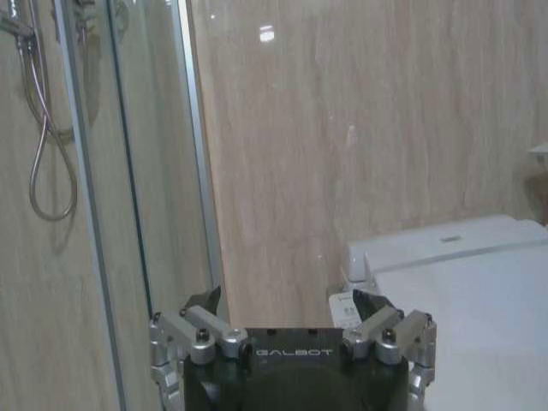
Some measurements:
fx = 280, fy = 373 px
Q1. At what distance from the camera does pixel (214, 71) appear?
A: 0.895 m B: 0.413 m
A1. A: 0.895 m

Q2. Looking at this photo, what's the depth of pixel (37, 167)?
A: 0.880 m B: 0.443 m
A2. A: 0.880 m

Q3. Which lies at the greater depth: pixel (79, 115) or pixel (255, 226)?
A: pixel (79, 115) B: pixel (255, 226)
A3. B: pixel (255, 226)

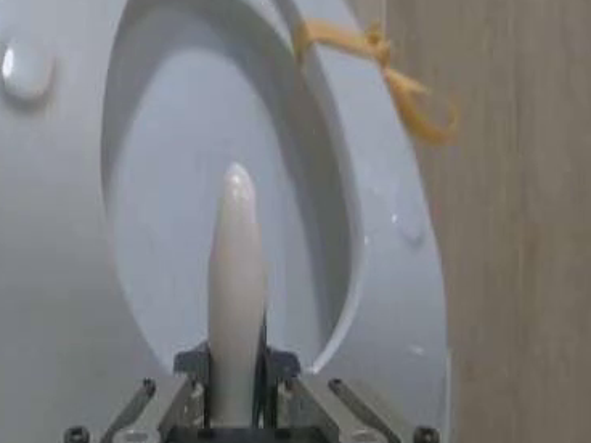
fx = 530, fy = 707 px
Q4. At what distance from the camera does pixel (463, 247) appear?
A: 0.865 m B: 1.893 m
A4. A: 0.865 m

Q5. Looking at this photo, what's the depth of pixel (304, 55)?
A: 1.019 m B: 0.465 m
A5. B: 0.465 m

Q6. Which lies at the greater depth: pixel (561, 61) or pixel (230, 23)?
A: pixel (230, 23) B: pixel (561, 61)
A6. B: pixel (561, 61)

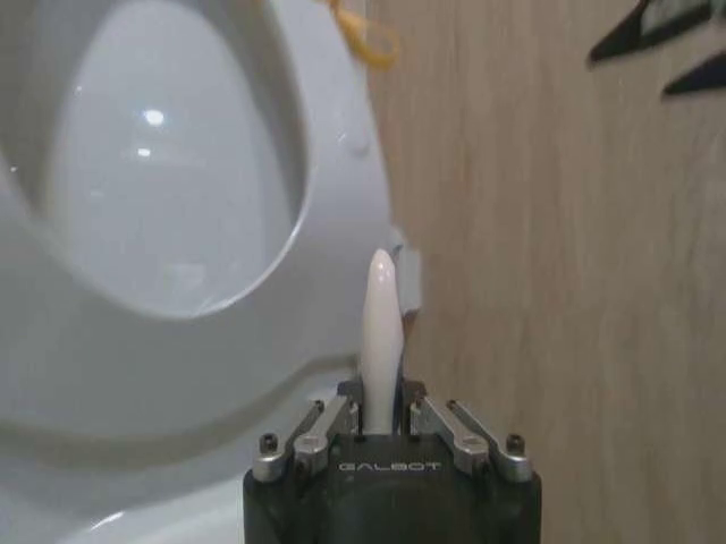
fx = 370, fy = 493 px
Q7. At what distance from the camera does pixel (167, 241) appear?
A: 0.159 m B: 0.310 m
A7. B: 0.310 m

Q8. Looking at this photo, what's the depth of pixel (117, 445)?
A: 0.094 m B: 0.147 m C: 0.228 m
A8. C: 0.228 m

Q9. Which lies at the greater depth: pixel (45, 436) or pixel (186, 183)?
A: pixel (45, 436) B: pixel (186, 183)
A9. B: pixel (186, 183)

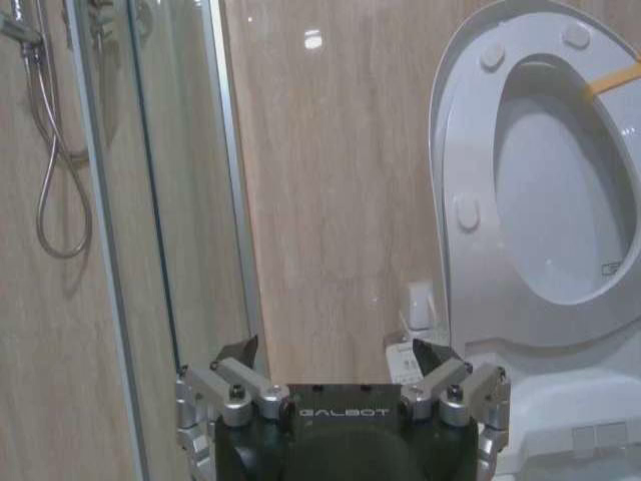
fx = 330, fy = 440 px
Q10. At what distance from the camera does pixel (555, 276) appear?
A: 0.556 m B: 0.273 m C: 0.191 m D: 0.389 m
A10. A: 0.556 m

Q11. Looking at this photo, what's the depth of pixel (432, 108)?
A: 1.040 m B: 0.561 m
A11. B: 0.561 m

Q12. Which lies at the greater depth: pixel (532, 315) or pixel (366, 165)?
A: pixel (366, 165) B: pixel (532, 315)
A12. A: pixel (366, 165)

